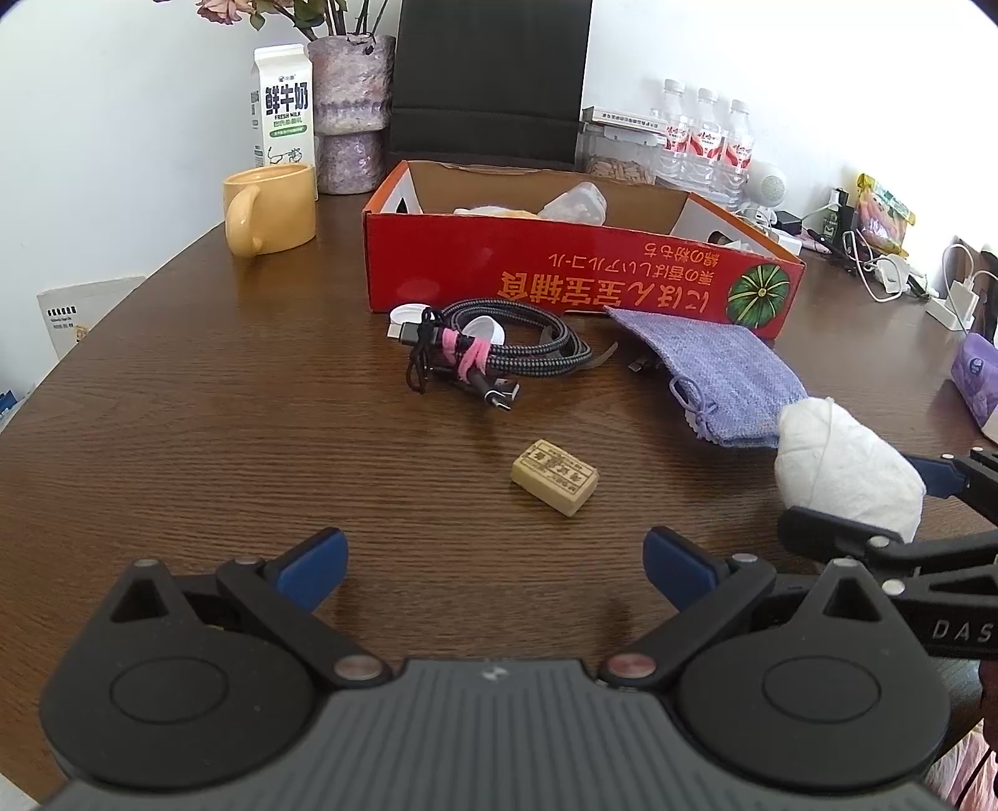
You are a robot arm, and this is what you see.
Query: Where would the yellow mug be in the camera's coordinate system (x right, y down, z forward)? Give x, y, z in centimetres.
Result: (-21.0, -19.2, 36.5)
